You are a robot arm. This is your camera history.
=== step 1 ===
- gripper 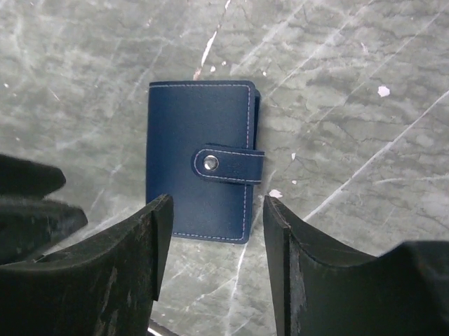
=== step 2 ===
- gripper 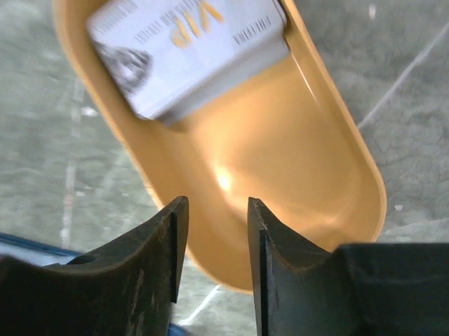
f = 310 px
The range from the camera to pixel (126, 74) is 0.16 m.
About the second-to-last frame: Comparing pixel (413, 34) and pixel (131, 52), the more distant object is pixel (131, 52).
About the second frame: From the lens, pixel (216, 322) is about 0.22 m away.
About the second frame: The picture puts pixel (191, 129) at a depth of 0.19 m.
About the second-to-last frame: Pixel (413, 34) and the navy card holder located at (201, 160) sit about 0.15 m from each other.
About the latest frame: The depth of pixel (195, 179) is 0.19 m.
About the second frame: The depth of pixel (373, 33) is 0.16 m.
